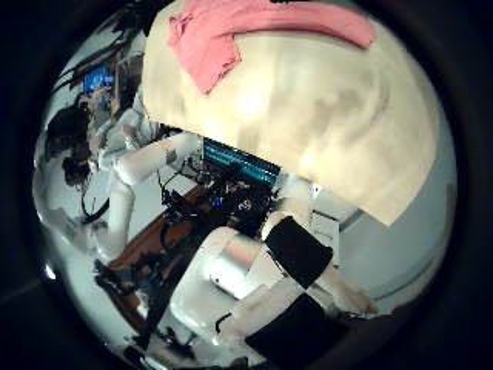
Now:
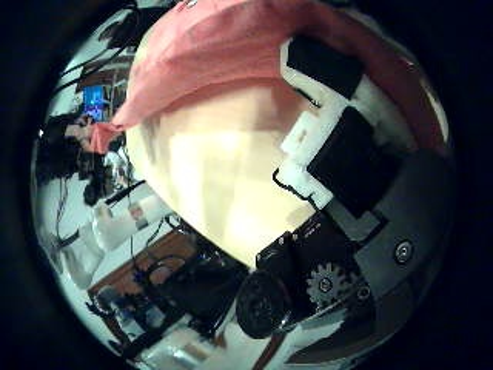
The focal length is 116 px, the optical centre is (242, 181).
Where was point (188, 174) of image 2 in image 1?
[232, 90]
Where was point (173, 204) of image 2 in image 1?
[206, 129]
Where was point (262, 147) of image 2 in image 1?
[289, 63]
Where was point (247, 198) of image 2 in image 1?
[281, 93]
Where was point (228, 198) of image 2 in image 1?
[267, 97]
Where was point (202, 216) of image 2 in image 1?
[240, 124]
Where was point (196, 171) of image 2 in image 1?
[240, 85]
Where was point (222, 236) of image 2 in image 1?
[257, 138]
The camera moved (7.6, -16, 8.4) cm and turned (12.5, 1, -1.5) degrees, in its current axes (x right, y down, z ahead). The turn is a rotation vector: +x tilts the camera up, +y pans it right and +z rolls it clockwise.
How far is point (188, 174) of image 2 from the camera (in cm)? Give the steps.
In image 1: (232, 90)
Lens distortion: too large to triangulate
Depth by eye ≈ 20.5 cm
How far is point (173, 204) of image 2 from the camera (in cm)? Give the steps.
In image 1: (206, 129)
Lens distortion: too large to triangulate
Depth by eye ≈ 29.7 cm
